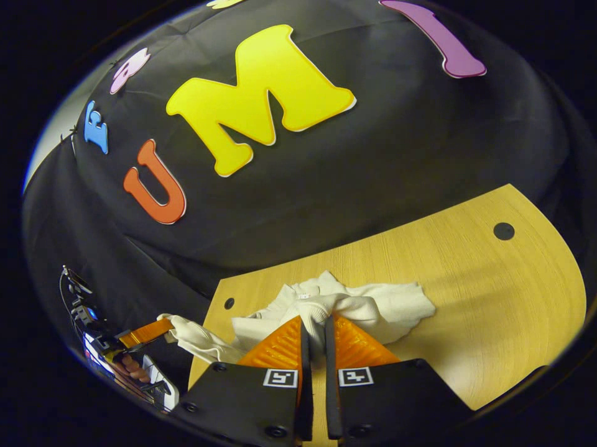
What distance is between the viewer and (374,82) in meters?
0.271

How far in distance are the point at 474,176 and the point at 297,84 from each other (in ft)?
1.599

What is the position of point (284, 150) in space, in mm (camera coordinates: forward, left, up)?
(413, 34, 184)

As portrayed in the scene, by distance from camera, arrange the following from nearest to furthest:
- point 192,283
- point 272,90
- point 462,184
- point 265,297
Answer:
1. point 272,90
2. point 462,184
3. point 265,297
4. point 192,283

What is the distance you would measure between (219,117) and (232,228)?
378 millimetres

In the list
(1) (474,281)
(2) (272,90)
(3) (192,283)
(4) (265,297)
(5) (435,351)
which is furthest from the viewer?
(3) (192,283)

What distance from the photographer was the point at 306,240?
1.926ft

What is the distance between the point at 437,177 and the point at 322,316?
454 millimetres

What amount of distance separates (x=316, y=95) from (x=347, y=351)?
0.435 m

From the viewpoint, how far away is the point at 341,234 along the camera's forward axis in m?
0.550

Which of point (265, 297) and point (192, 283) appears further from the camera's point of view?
point (192, 283)

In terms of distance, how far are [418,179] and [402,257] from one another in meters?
0.215

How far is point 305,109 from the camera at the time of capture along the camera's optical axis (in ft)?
1.117

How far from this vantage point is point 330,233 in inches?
21.74

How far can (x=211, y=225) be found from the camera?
24.20 inches

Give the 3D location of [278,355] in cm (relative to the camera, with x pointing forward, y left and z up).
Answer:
(8.3, 1.3, -7.9)

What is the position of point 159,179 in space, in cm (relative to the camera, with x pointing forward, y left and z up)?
(52.4, 46.5, 16.8)

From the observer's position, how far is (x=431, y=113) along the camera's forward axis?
28.1 cm

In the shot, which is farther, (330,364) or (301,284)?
(301,284)

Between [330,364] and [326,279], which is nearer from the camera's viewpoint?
[330,364]

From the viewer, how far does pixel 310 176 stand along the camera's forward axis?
1.460 ft

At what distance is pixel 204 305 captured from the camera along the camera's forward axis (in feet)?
3.011

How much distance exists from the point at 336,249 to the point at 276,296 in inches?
9.44
